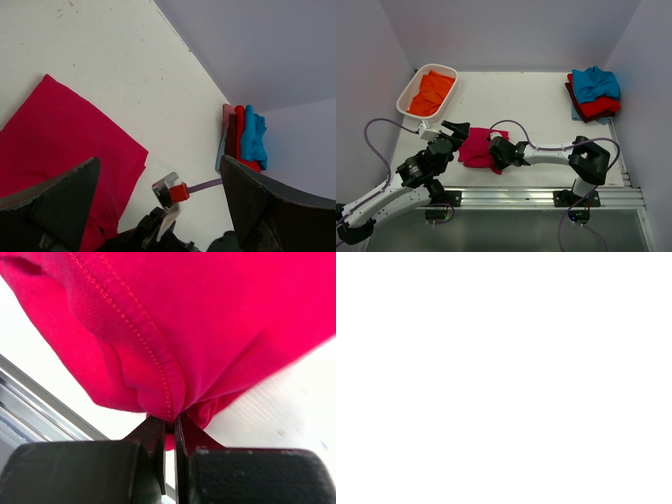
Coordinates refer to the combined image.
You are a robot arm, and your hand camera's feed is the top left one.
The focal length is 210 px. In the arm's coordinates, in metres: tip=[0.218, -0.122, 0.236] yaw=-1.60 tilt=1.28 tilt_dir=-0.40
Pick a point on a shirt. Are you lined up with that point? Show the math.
Shirt: at (63, 136)
Spot straight below the gripper: (39, 171)
Error right in the picture ~ 0.025 m
Error up in the picture ~ 0.056 m
Picture right, in the arm's axes = (cos(yaw), sin(yaw)) = (cos(-1.60), sin(-1.60)) = (-0.029, -1.000)
Picture up, in the arm's axes = (-sin(yaw), cos(yaw)) = (1.000, -0.029)
Move = error right * picture right + error up * picture up = 0.025 * (-0.029, -1.000) + 0.056 * (1.000, -0.029) = (0.055, -0.027) m
Goal = tip + move = (0.218, -0.122) + (0.055, -0.027) = (0.273, -0.149) m
Distance to move = sqrt(0.055**2 + (-0.027)**2) = 0.061 m
Lined up (within 0.02 m)? 0.061 >= 0.02, so no
